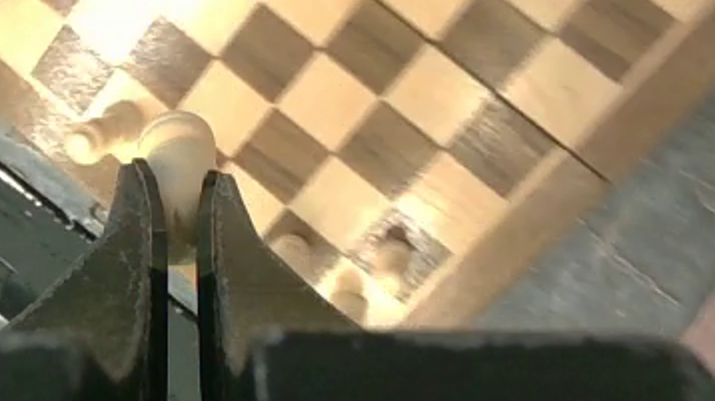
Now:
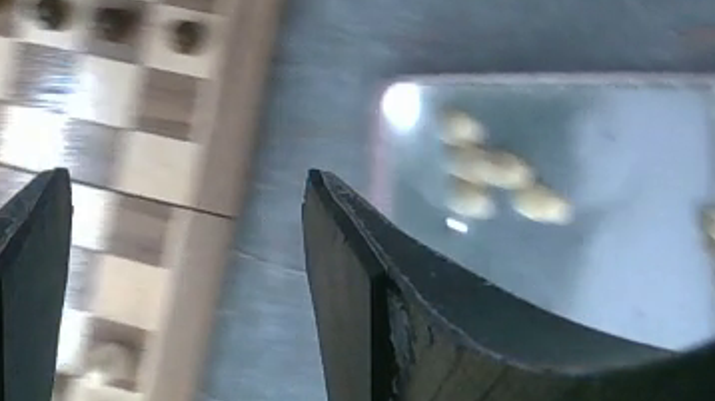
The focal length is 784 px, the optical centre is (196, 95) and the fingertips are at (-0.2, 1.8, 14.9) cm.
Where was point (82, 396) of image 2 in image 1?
[344, 280]
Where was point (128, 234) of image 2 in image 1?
[485, 145]
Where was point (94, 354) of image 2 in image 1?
[384, 246]
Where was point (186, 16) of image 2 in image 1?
out of view
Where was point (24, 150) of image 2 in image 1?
out of view
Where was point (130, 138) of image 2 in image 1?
[545, 44]
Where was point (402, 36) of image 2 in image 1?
out of view
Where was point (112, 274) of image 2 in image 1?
[443, 177]
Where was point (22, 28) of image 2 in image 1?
out of view
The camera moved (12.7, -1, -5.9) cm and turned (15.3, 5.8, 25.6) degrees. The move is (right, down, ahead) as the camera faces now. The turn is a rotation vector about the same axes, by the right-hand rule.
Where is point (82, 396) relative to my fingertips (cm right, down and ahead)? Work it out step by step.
Match in image 1: (344, 280)
Lens distortion: small
Without the rotation = (344, 280) rotated by (-15.3, -5.8, -25.6) degrees = (393, 434)
Parallax in x = 393 - 82 = 311 px
Pixels from centre = 393 - 196 = 197 px
Depth = (focal length * move right - pixels from centre * move ahead) / parallax = (784 * 12.7 - 197 * (-5.9)) / 311 = (9956.8 - (-1162.3)) / 311 = 11119.1 / 311 = 35.8 cm
Right of the camera = (x - centre x) * depth / focal length = (82 - 196) * 35.8 / 784 = -5.2 cm
Down from the camera = (y - centre y) * depth / focal length = (396 - 95) * 35.8 / 784 = 13.7 cm
From the fingertips = (right, down, depth) - fingertips = (-5.2, 13.7, 35.8) - (-0.2, 1.8, 14.9) = (-5.0, 11.9, 20.9) cm
Between the fingers? no
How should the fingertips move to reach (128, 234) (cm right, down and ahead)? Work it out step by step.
Match in image 1: (485, 145)
Lens distortion: small
Without the rotation = (485, 145) rotated by (-15.3, -5.8, -25.6) degrees = (447, 236)
Parallax in x = 447 - 128 = 319 px
Pixels from centre = 447 - 196 = 251 px
Depth = (focal length * move right - pixels from centre * move ahead) / parallax = (784 * 12.7 - 251 * (-5.9)) / 319 = (9956.8 - (-1480.9)) / 319 = 11437.7 / 319 = 35.9 cm
Right of the camera = (x - centre x) * depth / focal length = (128 - 196) * 35.9 / 784 = -3.1 cm
Down from the camera = (y - centre y) * depth / focal length = (234 - 95) * 35.9 / 784 = 6.4 cm
From the fingertips = (right, down, depth) - fingertips = (-3.1, 6.4, 35.9) - (-0.2, 1.8, 14.9) = (-2.9, 4.6, 21.0) cm
Between the fingers? no
